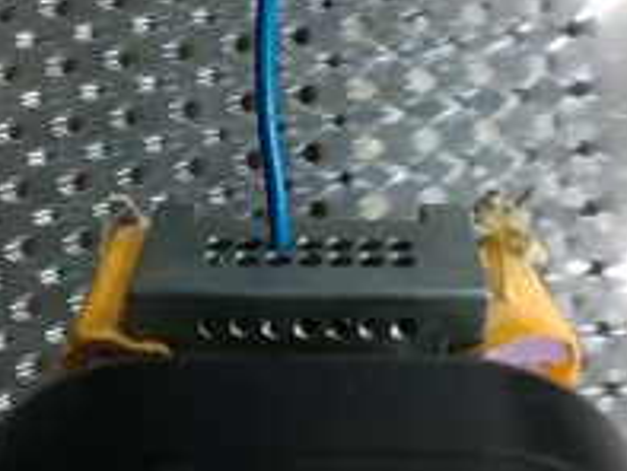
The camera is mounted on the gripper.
How long would a straight line from the spot at (x=545, y=7) to the spot at (x=103, y=217) be (cm)? A rough figure will do. Spell it out. Seventeen centimetres
How far does the spot at (x=55, y=291) lie from the point of view of this shot (cm)? A rough figure will do. Spell it out. Thirty-three centimetres
Report the point-to-point distance between the spot at (x=198, y=109) and the spot at (x=90, y=116). Use cm. A rough figure will do. Spell it out. Four centimetres
Say how far the spot at (x=501, y=192) is from the spot at (x=380, y=122). Use cm. A rough figure will do. Spell it out. Five centimetres
Say the depth of the spot at (x=545, y=7). Use cm. A rough figure will do. Spell it out. Thirty-two centimetres
What's the camera's distance to the spot at (x=90, y=116) (cm)? A rough figure will do. Spell it out. Thirty-two centimetres
Find the depth of the spot at (x=380, y=122). Use cm. A rough figure will do. Spell it out. Thirty-two centimetres
Can you tell how far the spot at (x=198, y=109) is from the camera (cm)? A rough figure will do. Spell it out. Thirty-two centimetres
